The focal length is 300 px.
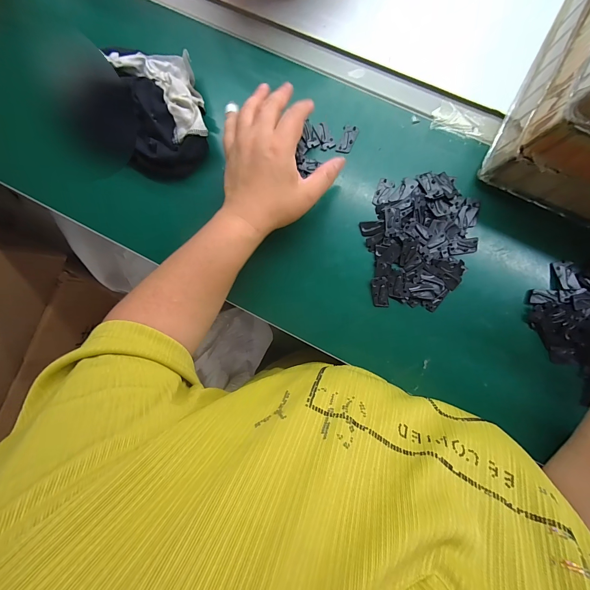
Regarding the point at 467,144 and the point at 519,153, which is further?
the point at 467,144

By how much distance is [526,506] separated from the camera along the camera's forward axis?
204mm

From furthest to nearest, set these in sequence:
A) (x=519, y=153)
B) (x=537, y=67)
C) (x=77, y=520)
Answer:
(x=537, y=67), (x=519, y=153), (x=77, y=520)

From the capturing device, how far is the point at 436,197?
337mm

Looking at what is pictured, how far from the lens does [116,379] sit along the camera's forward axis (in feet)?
0.751

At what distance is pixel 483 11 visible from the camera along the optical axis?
1.170 ft

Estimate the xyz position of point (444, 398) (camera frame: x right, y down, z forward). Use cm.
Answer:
(17.0, 11.8, 34.2)

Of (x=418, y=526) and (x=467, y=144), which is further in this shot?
(x=467, y=144)

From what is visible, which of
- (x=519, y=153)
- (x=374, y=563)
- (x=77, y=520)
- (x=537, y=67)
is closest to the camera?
(x=77, y=520)

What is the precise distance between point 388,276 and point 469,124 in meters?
0.199

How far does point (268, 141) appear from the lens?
290 mm

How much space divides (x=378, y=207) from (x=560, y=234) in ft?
0.661

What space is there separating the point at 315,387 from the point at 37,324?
795 millimetres

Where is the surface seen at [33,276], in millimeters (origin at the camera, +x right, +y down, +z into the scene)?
(-594, -43, 684)

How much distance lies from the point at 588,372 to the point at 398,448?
0.260m

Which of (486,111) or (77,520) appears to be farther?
(486,111)

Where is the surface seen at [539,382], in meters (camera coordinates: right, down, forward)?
(0.269, 0.096, 0.331)

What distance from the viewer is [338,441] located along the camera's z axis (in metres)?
0.201

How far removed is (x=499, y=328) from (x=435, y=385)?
0.097 m

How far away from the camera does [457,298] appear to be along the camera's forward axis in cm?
34.8

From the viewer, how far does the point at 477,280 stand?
0.344m

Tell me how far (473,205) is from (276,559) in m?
0.368

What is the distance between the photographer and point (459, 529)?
182mm
